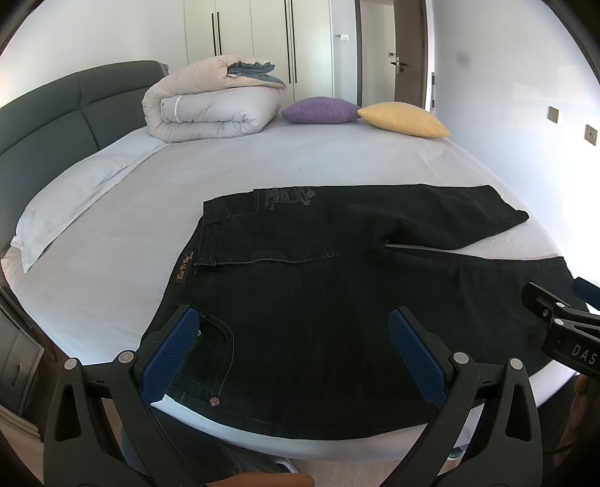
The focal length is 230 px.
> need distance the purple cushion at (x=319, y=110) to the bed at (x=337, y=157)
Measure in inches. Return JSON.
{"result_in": 19.4}
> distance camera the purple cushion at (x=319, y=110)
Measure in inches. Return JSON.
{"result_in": 38.1}
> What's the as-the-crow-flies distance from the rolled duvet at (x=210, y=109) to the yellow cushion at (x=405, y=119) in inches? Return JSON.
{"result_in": 33.0}
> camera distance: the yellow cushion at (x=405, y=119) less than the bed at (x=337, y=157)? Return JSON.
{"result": false}
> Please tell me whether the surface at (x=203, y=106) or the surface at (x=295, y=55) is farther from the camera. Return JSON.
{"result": "surface at (x=295, y=55)"}
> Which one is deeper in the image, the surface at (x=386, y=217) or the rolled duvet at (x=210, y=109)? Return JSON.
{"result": "rolled duvet at (x=210, y=109)"}
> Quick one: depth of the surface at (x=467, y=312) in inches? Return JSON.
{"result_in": 9.1}
